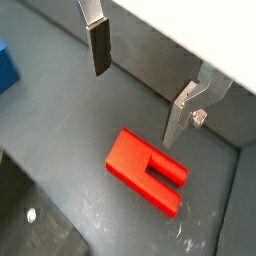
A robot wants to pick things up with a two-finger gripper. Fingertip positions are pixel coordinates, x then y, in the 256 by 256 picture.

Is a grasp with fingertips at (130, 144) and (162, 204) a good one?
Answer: No

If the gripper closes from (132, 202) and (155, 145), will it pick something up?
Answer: Yes

